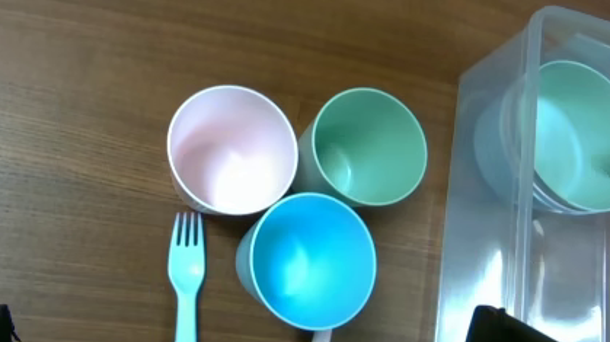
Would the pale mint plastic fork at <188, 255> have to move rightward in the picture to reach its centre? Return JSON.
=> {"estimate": "yes"}
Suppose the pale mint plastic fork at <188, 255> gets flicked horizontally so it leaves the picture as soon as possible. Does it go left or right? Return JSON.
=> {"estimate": "left"}
